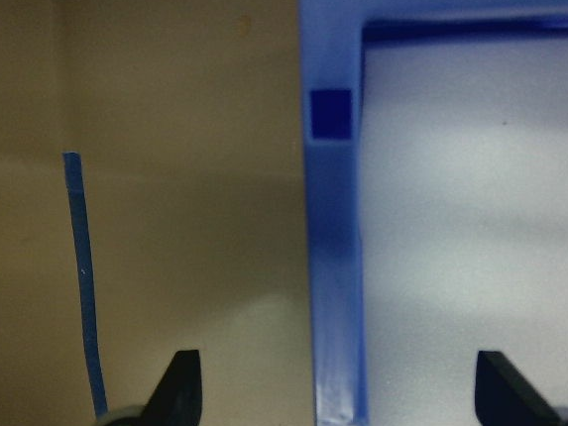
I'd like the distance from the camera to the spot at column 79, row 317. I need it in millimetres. About 285 millimetres
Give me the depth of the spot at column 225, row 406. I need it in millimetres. About 294 millimetres
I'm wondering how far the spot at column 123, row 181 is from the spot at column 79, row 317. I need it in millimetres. About 98 millimetres
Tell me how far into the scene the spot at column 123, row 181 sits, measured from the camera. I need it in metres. About 0.249 metres
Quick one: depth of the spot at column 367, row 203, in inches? About 9.1 inches
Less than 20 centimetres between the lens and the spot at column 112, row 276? No
